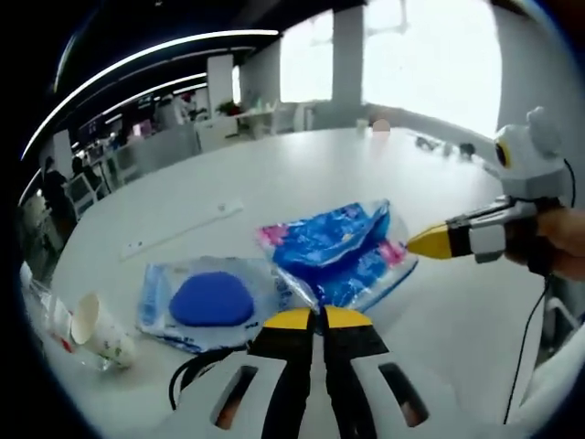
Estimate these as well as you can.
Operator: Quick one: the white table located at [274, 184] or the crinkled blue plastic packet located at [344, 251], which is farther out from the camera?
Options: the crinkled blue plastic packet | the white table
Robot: the white table
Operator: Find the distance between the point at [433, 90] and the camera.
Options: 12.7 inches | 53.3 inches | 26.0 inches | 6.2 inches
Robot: 53.3 inches
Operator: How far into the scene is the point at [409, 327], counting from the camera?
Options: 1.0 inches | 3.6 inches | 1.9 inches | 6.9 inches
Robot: 6.9 inches
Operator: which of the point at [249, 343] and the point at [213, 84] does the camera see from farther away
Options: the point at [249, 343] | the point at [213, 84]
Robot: the point at [213, 84]
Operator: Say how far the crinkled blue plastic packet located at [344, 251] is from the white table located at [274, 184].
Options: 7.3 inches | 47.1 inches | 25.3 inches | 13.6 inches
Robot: 13.6 inches
